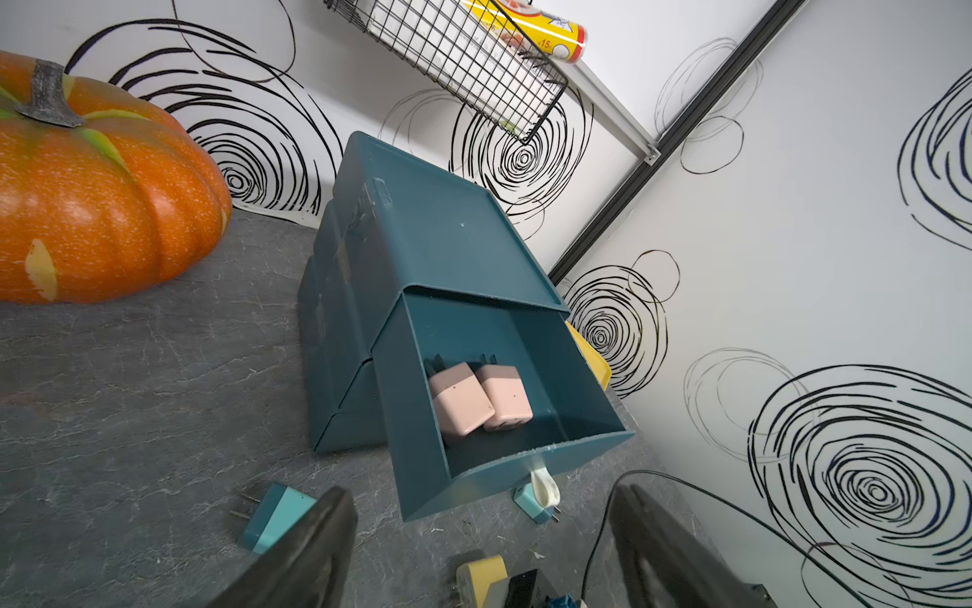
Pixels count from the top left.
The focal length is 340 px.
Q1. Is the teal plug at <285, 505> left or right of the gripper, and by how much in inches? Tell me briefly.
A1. Close to 6 inches to the left.

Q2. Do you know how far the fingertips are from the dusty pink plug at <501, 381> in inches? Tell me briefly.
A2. My estimate: 7 inches.

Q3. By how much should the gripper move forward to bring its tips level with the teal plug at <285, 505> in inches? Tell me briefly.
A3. 5 inches from the fingertips.

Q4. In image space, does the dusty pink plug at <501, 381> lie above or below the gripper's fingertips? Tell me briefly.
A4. The dusty pink plug at <501, 381> appears above the gripper's fingertips in the image.

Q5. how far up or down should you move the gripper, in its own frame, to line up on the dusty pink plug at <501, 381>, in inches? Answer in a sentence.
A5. Move 4 inches down.

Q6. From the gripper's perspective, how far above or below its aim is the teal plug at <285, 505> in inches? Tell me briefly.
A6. Around 7 inches down, I think.

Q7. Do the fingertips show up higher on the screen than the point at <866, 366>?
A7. No.

